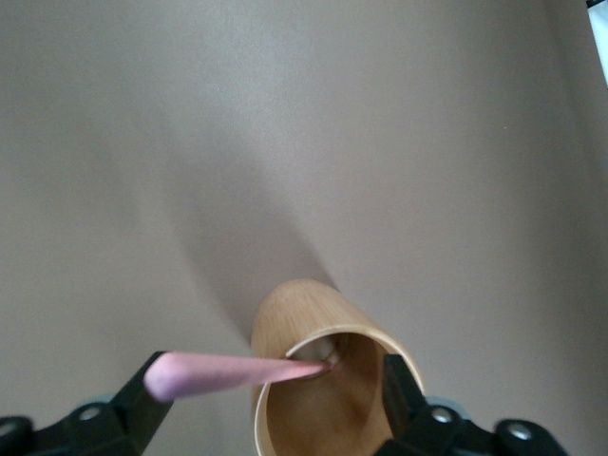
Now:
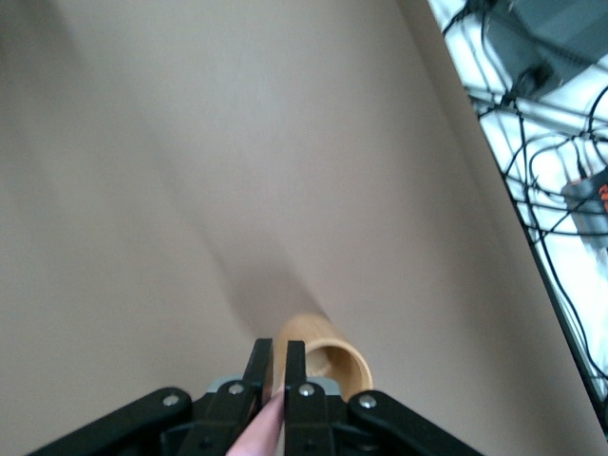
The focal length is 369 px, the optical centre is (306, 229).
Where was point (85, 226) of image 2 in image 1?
out of view
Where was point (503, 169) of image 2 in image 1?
out of view
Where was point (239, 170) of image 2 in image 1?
[222, 46]
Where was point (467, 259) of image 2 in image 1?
[552, 217]
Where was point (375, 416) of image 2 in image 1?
on the gripper
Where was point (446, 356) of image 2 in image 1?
[508, 355]
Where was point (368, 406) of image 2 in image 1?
on the gripper
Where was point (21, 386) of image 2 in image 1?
out of view
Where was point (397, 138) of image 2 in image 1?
[469, 23]
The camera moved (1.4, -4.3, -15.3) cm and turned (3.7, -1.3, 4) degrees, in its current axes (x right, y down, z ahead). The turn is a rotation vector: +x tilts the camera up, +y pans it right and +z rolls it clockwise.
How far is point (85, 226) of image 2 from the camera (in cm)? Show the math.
In image 1: out of view, so can't triangulate
Depth ~ 40.6 cm
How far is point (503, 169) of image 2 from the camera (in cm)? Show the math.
In image 1: out of view, so can't triangulate
Depth ~ 46.9 cm
